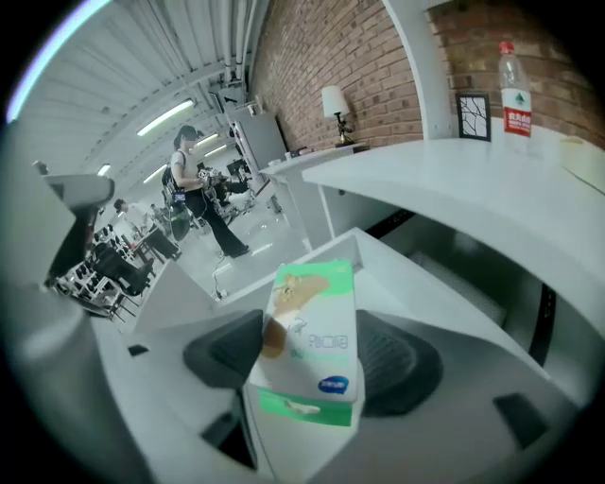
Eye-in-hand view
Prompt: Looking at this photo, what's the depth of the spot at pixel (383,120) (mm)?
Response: 583

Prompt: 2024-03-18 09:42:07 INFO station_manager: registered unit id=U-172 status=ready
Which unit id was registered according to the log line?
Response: The registered unit id is U-172.

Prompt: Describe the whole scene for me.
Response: A wide-angle view shows a large indoor workspace with a brick wall, a pale ceiling with strip lights, and white furniture. In the foreground, two dark gripper fingers hold a carton over an open white drawer, with a bottle and a small frame on the white surface to the right. Further back, a person in a cap stands near some equipment, and more chairs and gear fill the left side.

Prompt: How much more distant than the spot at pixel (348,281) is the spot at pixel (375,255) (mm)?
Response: 122

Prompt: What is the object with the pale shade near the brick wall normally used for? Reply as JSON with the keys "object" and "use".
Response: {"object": "table lamp", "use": "lighting a room or a surface"}

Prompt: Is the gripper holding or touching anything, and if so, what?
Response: The gripper is holding a green and white box between its two dark fingers.

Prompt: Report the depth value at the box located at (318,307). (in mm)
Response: 94

